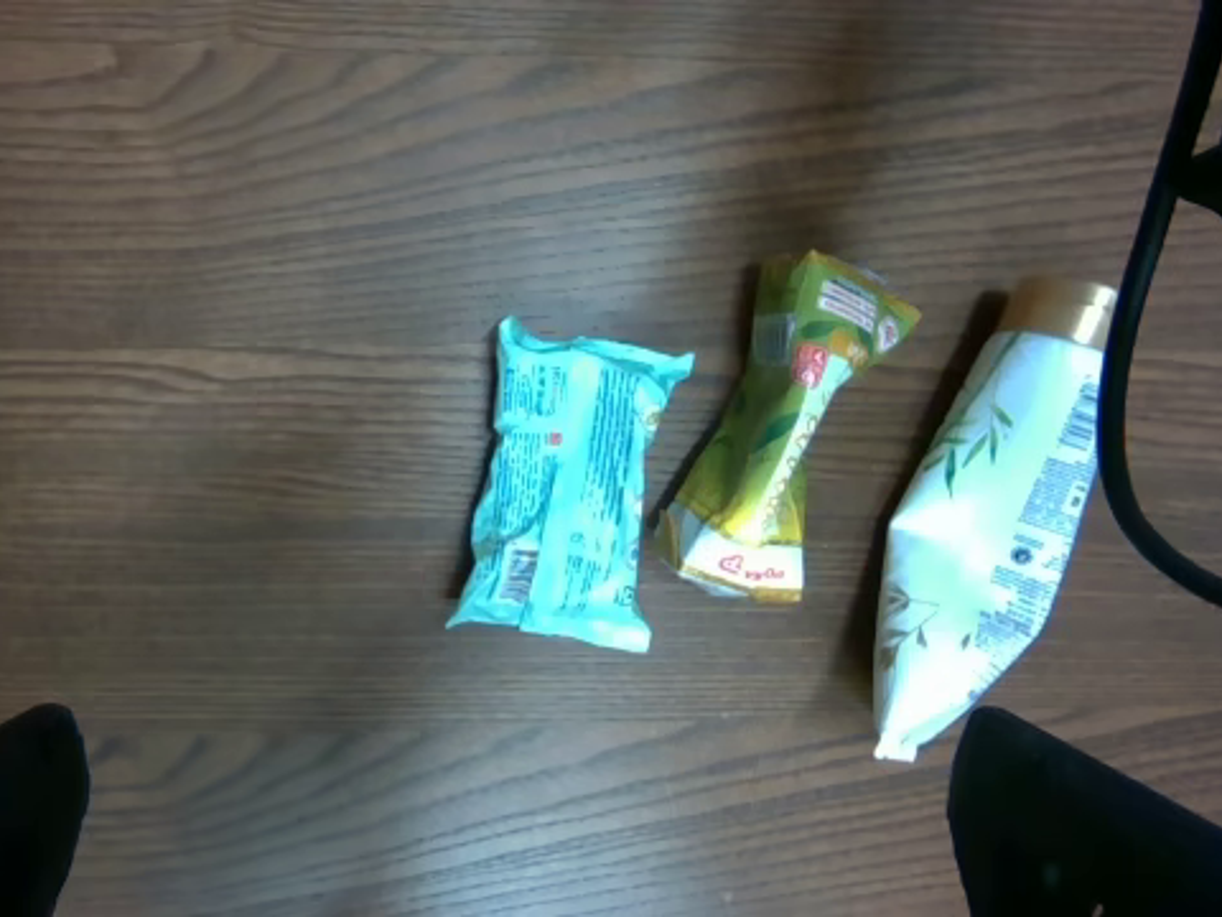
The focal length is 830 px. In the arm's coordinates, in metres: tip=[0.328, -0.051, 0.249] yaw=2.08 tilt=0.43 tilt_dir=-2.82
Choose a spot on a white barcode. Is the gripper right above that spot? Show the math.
White barcode: at (775, 327)
Where the gripper would land: (448, 519)
Offset right in the picture ≈ 0.120 m
Offset up in the picture ≈ 0.077 m
Picture right, in the arm's axes = (cos(yaw), sin(yaw)) = (cos(2.08), sin(2.08)) = (-0.487, 0.873)
Picture up, in the arm's axes = (-sin(yaw), cos(yaw)) = (-0.873, -0.487)
Move = offset right × picture right + offset up × picture up = 0.120 × (-0.487, 0.873) + 0.077 × (-0.873, -0.487) = (-0.126, 0.067) m
Target = tip + move = (0.328, -0.051) + (-0.126, 0.067) = (0.202, 0.016) m
Length of the move = √((-0.126)² + 0.067²) = 0.143 m
Lined up (within 0.02 m)? 0.143 ≥ 0.02, so no
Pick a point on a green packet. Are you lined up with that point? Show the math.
Green packet: at (826, 327)
Where the gripper would land: (448, 519)
Offset right in the picture ≈ 0.132 m
Offset up in the picture ≈ 0.076 m
Picture right, in the arm's axes = (cos(yaw), sin(yaw)) = (cos(2.08), sin(2.08)) = (-0.487, 0.873)
Picture up, in the arm's axes = (-sin(yaw), cos(yaw)) = (-0.873, -0.487)
Move = offset right × picture right + offset up × picture up = 0.132 × (-0.487, 0.873) + 0.076 × (-0.873, -0.487) = (-0.131, 0.078) m
Target = tip + move = (0.328, -0.051) + (-0.131, 0.078) = (0.197, 0.027) m
Length of the move = √((-0.131)² + 0.078²) = 0.152 m
Lined up (within 0.02 m)? 0.152 ≥ 0.02, so no
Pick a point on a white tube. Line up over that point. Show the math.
White tube: at (986, 520)
Where the gripper would land: (448, 519)
Offset right in the picture ≈ 0.217 m
Offset up in the picture ≈ 0.004 m
Picture right, in the arm's axes = (cos(yaw), sin(yaw)) = (cos(2.08), sin(2.08)) = (-0.487, 0.873)
Picture up, in the arm's axes = (-sin(yaw), cos(yaw)) = (-0.873, -0.487)
Move = offset right × picture right + offset up × picture up = 0.217 × (-0.487, 0.873) + 0.004 × (-0.873, -0.487) = (-0.109, 0.187) m
Target = tip + move = (0.328, -0.051) + (-0.109, 0.187) = (0.219, 0.136) m
Length of the move = √((-0.109)² + 0.187²) = 0.216 m
Lined up before moving (within 0.02 m)? 0.216 ≥ 0.02, so no
